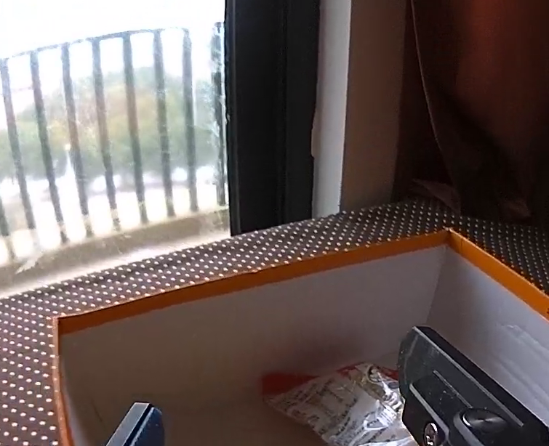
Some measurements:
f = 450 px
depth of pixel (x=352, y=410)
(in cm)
~23.7 centimetres
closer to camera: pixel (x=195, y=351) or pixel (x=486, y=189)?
pixel (x=195, y=351)
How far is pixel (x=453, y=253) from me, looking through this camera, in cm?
~30.9 centimetres
